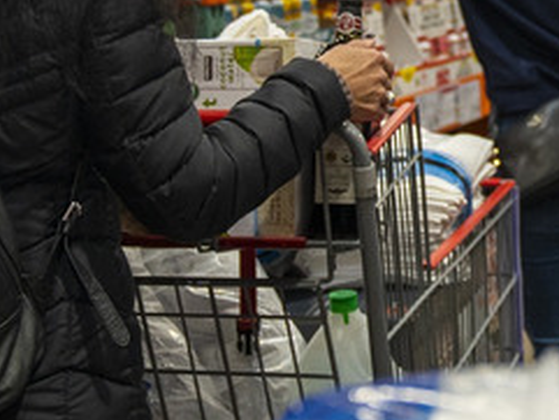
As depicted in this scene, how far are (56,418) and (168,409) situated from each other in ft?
2.28

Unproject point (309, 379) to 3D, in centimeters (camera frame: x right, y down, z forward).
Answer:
(5, 26, 259)

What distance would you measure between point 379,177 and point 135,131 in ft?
2.11

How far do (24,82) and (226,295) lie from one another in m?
0.84

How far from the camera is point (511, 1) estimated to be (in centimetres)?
366

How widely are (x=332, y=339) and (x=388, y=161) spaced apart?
0.92 ft

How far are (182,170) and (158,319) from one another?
0.73 m

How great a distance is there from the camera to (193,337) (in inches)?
106

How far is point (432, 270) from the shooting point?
2672 millimetres

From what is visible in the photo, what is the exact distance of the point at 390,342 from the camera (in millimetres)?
2476

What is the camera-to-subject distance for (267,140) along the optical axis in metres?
2.12

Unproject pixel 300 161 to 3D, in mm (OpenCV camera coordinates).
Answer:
(27, -63, 2178)

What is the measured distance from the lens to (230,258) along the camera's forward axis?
9.15 feet

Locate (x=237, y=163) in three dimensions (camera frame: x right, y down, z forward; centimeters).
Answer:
(-5, -6, 207)

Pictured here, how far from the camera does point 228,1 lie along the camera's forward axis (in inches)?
181

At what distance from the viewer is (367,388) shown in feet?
3.33

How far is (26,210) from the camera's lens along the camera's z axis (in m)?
1.98
